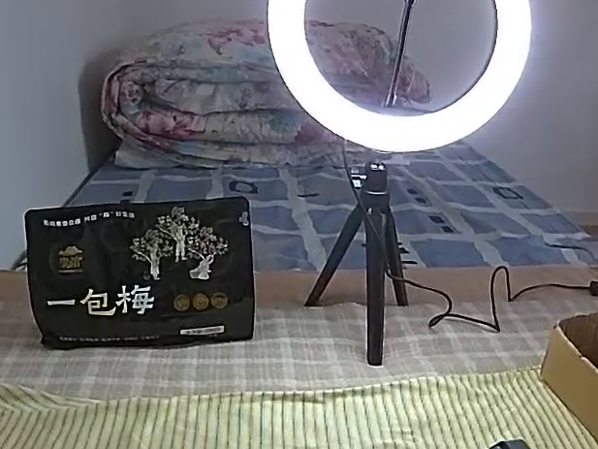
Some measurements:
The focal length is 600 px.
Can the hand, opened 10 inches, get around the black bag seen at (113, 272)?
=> Yes.
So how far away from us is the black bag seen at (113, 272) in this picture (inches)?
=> 24.0 inches.
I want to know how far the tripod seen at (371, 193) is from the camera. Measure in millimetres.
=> 606 millimetres.
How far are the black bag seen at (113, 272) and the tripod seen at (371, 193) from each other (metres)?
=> 0.280 metres.
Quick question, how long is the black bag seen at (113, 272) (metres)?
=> 0.233 metres.
